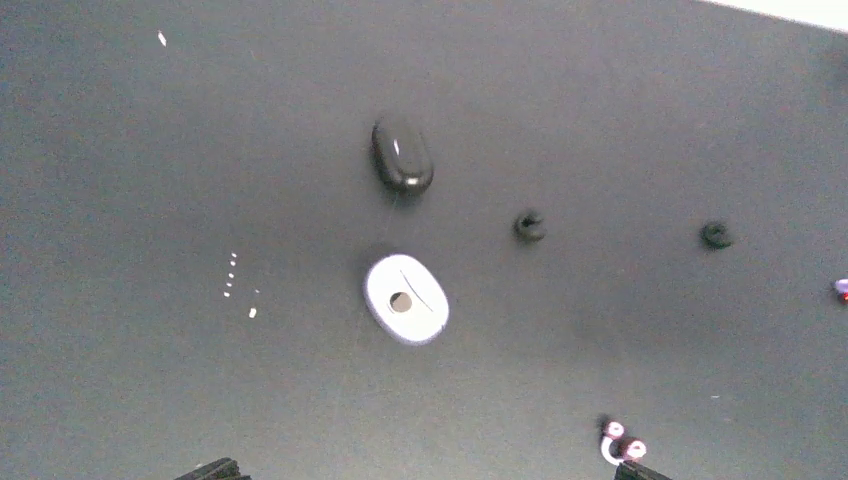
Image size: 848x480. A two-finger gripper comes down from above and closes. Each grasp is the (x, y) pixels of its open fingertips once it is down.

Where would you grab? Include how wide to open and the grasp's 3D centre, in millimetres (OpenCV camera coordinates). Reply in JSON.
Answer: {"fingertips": [[358, 328], [442, 282]], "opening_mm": 67, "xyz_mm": [-17, 42, 299]}

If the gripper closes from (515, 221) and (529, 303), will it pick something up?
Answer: No

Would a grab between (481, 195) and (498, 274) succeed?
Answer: No

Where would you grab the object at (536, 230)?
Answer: [[509, 207], [546, 251]]

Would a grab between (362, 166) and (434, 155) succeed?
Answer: Yes

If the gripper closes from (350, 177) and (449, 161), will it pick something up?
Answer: Yes

